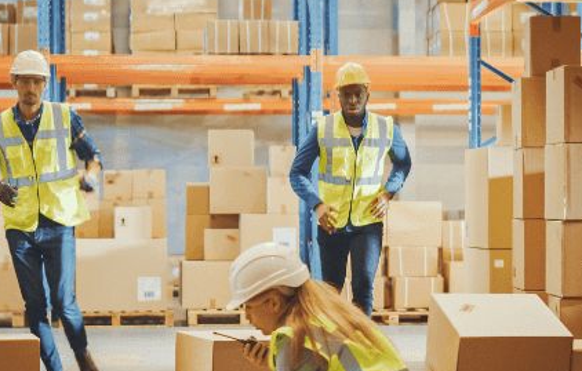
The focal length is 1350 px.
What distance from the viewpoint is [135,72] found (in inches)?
570

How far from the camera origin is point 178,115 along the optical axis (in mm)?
18397

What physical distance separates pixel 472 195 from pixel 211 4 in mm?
5395

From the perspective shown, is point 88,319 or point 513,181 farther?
point 88,319

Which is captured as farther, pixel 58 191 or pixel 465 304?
pixel 58 191

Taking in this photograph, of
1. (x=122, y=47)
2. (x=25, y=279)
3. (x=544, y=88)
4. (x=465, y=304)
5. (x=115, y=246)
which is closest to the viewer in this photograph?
(x=465, y=304)

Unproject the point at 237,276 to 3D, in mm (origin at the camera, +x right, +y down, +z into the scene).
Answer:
(-177, 304, 4482)

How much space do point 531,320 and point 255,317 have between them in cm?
146

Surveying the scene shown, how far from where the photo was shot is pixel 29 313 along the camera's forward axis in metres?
7.59

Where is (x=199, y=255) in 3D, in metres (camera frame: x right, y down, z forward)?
(-0.94, 0.72, 13.77)

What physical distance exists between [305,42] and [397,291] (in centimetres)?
308

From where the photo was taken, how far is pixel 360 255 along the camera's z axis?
7.69m

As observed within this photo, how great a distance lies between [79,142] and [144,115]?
34.3 ft

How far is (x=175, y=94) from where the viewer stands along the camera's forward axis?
16588 mm

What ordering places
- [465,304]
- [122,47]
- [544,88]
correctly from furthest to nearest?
[122,47] → [544,88] → [465,304]

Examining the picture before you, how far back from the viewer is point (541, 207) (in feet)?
30.2

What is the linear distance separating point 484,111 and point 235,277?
14.3 meters

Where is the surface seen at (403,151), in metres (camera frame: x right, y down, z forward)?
(0.66, -0.20, 7.95)

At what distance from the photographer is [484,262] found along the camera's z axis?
406 inches

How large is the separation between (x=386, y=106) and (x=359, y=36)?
171 centimetres

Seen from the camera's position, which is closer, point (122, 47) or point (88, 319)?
point (88, 319)

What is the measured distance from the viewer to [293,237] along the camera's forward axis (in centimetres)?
1346

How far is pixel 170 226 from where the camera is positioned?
1828cm
